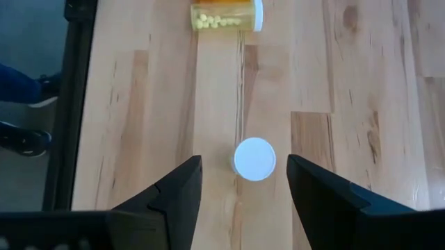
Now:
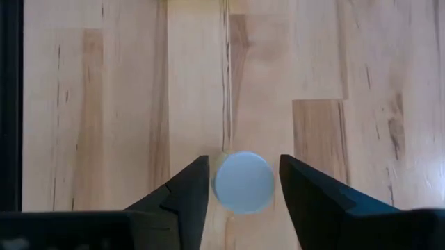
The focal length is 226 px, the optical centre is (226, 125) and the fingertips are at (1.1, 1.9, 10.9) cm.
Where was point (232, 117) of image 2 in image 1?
[243, 122]
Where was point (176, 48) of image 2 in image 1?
[203, 68]
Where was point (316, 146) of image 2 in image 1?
[309, 148]
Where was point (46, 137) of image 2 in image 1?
[99, 127]
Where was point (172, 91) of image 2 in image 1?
[198, 99]
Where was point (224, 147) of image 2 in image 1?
[236, 144]
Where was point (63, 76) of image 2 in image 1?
[116, 83]
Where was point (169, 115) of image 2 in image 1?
[194, 117]
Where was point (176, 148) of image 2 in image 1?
[198, 143]
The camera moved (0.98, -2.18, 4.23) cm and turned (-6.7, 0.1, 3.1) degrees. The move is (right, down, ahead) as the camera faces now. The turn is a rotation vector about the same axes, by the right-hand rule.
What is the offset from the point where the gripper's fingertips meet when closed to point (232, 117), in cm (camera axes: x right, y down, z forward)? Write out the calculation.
Match in image 1: (243, 122)
Lens distortion: small
With the camera's turn undone = (243, 122) rotated by (6.7, -0.1, -3.1) degrees = (242, 95)
Disparity in y = 95 - 117 = -22 px
Pixels from centre = 95 - 125 = -30 px
Depth = (focal length * move down - pixels from centre * move ahead) / disparity = (226 * (-2.18) - (-30) * 4.23) / (-22) = (-492.68 - (-126.9)) / (-22) = -365.78 / (-22) = 16.6 cm
Right of the camera = (x - centre x) * depth / focal length = (232 - 226) * 16.6 / 226 = 0.4 cm
Down from the camera = (y - centre y) * depth / focal length = (117 - 125) * 16.6 / 226 = -0.6 cm
Offset = (right, down, depth) - fingertips = (0.4, -0.6, 16.6) - (1.1, 1.9, 10.9) = (-0.7, -2.5, 5.7) cm
If I closed now, would that point be between the fingertips? no
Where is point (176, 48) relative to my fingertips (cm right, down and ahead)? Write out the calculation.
Match in image 1: (203, 68)
Lens distortion: small
With the camera's turn undone = (203, 68) rotated by (6.7, -0.1, -3.1) degrees = (198, 40)
Disparity in x = 198 - 176 = 22 px
Pixels from centre = 198 - 226 = -28 px
Depth = (focal length * move right - pixels from centre * move ahead) / disparity = (226 * 0.98 - (-28) * 4.23) / 22 = (221.48 - (-118.44)) / 22 = 339.92 / 22 = 15.5 cm
Right of the camera = (x - centre x) * depth / focal length = (176 - 226) * 15.5 / 226 = -3.4 cm
Down from the camera = (y - centre y) * depth / focal length = (48 - 125) * 15.5 / 226 = -5.3 cm
Offset = (right, down, depth) - fingertips = (-3.4, -5.3, 15.5) - (1.1, 1.9, 10.9) = (-4.5, -7.2, 4.6) cm
If I closed now, would that point be between the fingertips? no
